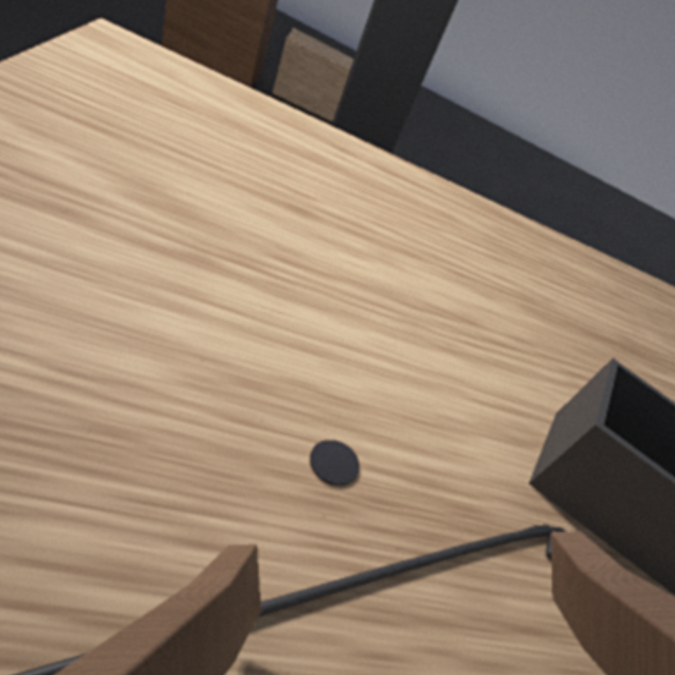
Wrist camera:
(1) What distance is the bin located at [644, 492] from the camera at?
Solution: 0.227 meters
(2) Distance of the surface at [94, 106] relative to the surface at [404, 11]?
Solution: 1.034 meters
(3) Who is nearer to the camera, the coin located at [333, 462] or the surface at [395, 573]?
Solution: the surface at [395, 573]
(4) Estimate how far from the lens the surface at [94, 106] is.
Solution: 0.390 meters
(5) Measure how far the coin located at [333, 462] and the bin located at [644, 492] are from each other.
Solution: 0.158 meters
